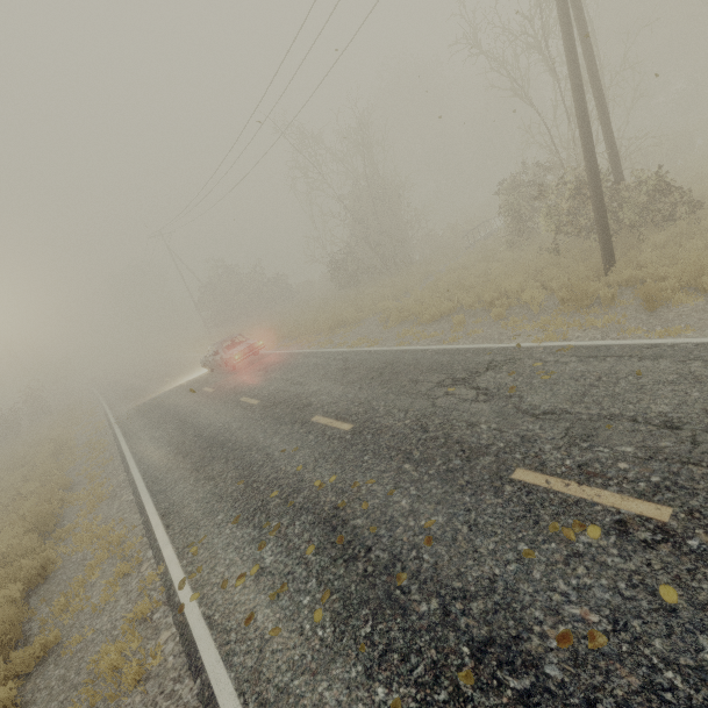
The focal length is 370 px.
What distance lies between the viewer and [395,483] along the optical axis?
17.4ft

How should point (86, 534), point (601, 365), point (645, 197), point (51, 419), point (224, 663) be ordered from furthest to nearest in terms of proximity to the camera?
1. point (51, 419)
2. point (645, 197)
3. point (86, 534)
4. point (601, 365)
5. point (224, 663)

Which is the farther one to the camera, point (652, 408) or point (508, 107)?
point (508, 107)

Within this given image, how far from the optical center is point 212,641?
14.2 ft

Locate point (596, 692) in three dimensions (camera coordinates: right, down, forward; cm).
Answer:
(163, 227, 251)

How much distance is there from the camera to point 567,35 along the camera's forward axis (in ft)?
28.2

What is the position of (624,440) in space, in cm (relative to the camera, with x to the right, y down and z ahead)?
(314, 99, 429)

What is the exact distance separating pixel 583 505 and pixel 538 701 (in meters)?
1.79

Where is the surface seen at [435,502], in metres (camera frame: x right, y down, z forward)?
(1.02, 1.85, 4.64)

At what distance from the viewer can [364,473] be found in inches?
229

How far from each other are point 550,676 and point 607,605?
2.31ft

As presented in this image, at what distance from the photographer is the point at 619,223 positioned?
11.3m

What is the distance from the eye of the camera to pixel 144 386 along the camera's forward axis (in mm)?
25508

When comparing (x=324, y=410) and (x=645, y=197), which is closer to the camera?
(x=324, y=410)

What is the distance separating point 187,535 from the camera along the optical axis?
257 inches

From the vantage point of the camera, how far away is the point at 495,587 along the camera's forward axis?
3.40 m

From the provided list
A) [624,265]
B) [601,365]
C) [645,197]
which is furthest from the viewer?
[645,197]

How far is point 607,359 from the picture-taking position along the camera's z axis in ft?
19.7

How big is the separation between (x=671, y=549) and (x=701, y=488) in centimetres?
77

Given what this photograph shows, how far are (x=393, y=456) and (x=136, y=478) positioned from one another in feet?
26.5

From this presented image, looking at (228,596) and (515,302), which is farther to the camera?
(515,302)

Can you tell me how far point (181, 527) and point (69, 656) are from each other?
2.08 m

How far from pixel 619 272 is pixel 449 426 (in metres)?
6.65
